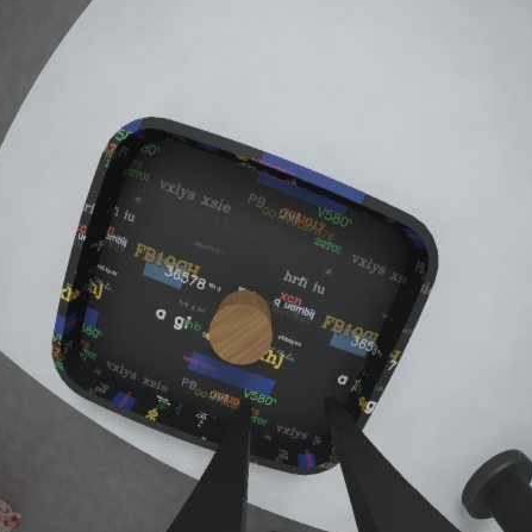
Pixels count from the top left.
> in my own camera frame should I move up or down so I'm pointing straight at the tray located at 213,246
up
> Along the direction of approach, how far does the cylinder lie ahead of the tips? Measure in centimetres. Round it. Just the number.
6
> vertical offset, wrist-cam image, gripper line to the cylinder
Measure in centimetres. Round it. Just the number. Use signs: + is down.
-2
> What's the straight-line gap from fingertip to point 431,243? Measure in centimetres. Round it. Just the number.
14
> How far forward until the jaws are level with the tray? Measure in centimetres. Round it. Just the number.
10
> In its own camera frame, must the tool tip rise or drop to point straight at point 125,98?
up
